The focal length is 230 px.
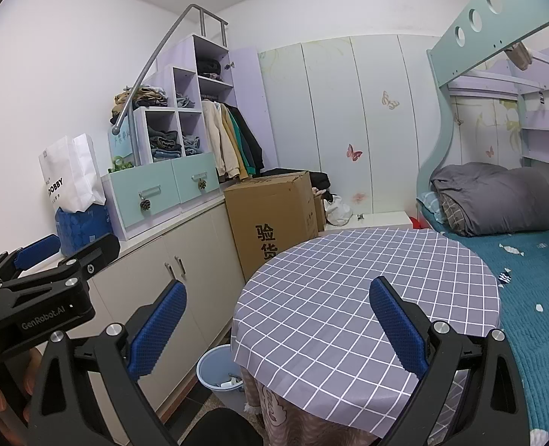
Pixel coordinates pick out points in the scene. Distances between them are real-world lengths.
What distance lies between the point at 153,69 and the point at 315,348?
6.402 feet

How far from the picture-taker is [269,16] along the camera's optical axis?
4.744 feet

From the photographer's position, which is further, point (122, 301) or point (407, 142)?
point (407, 142)

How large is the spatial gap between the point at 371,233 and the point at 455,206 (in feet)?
2.603

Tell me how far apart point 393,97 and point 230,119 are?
1.230 m

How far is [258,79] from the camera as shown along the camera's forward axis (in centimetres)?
163.3

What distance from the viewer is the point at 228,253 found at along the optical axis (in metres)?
1.383

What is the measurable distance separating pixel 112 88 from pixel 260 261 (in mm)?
1443

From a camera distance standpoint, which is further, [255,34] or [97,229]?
[255,34]

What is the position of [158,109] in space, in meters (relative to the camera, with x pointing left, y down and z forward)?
(0.609, -0.584, 1.002)

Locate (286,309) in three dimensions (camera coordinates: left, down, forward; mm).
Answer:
(-23, 165, 424)

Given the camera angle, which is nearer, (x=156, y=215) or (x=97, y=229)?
(x=97, y=229)

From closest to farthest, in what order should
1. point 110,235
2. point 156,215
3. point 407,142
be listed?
point 110,235, point 156,215, point 407,142

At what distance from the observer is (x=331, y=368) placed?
0.273 m

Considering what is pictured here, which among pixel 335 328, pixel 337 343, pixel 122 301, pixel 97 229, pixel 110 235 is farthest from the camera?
pixel 97 229

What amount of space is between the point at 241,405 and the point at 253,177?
4.625ft

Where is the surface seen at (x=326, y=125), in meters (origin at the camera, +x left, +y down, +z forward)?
(-0.400, -0.752, 1.671)

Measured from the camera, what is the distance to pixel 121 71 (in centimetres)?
100.9

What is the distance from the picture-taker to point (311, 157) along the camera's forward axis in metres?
1.794

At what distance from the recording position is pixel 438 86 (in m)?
1.217

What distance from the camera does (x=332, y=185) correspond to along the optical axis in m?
1.817

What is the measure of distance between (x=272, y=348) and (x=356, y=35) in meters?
2.042

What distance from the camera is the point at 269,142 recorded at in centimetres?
179.3
